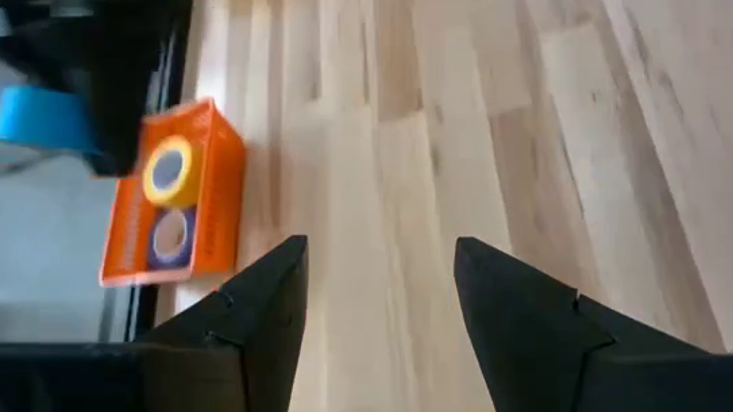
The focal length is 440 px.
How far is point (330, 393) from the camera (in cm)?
29.8
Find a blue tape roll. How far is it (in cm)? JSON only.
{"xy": [42, 118], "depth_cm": 19.0}
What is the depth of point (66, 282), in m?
1.94
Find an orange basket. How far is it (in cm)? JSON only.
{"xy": [196, 122], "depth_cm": 38.7}
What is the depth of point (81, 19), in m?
0.17
